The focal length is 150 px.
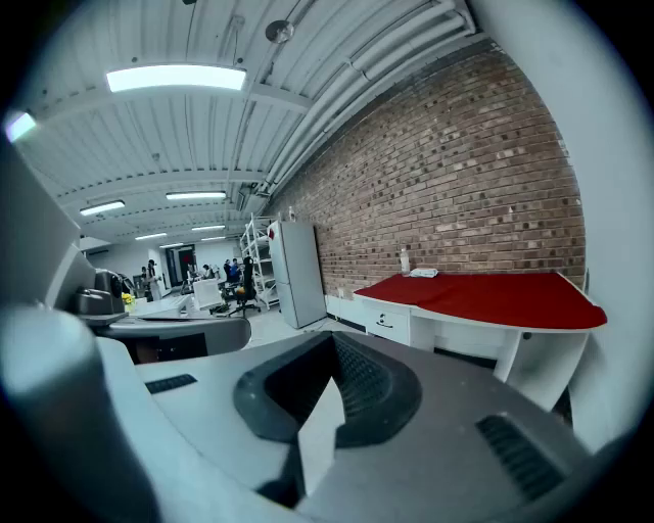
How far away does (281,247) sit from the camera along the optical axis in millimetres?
1945

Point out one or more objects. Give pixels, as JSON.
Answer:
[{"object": "desk", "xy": [491, 296]}]

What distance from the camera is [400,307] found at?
0.769m

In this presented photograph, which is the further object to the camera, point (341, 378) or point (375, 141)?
point (375, 141)

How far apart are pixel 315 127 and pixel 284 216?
1969 millimetres

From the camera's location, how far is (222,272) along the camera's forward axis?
4.927 m

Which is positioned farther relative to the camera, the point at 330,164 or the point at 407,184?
the point at 330,164

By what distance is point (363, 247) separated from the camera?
163.3 centimetres

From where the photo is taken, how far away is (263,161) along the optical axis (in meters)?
2.537

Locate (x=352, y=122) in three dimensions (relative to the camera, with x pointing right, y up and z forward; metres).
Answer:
(0.246, 1.521, 1.419)

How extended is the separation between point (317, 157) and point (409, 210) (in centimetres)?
158.6

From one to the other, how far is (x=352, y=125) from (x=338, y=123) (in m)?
0.206

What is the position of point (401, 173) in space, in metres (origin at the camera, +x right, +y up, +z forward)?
(0.606, 0.704, 1.159)

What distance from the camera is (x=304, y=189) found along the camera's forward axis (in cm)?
239.8

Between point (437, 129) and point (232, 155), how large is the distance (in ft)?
9.283

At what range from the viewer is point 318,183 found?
2080 mm

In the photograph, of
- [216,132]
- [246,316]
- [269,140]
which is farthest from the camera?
[246,316]

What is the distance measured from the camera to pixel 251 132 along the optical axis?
1720 mm
